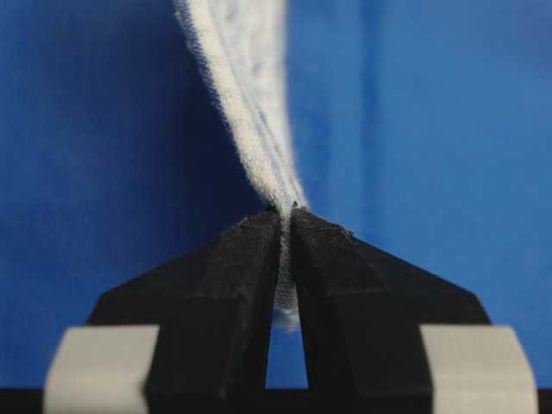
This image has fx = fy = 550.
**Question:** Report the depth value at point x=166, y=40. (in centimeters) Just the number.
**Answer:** 32.0

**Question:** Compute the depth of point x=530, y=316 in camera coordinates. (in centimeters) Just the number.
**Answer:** 31.2

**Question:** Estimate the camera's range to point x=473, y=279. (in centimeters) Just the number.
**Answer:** 31.2

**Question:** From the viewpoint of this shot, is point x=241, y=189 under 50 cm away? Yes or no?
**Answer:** yes

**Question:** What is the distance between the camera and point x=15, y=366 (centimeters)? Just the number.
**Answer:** 26.6

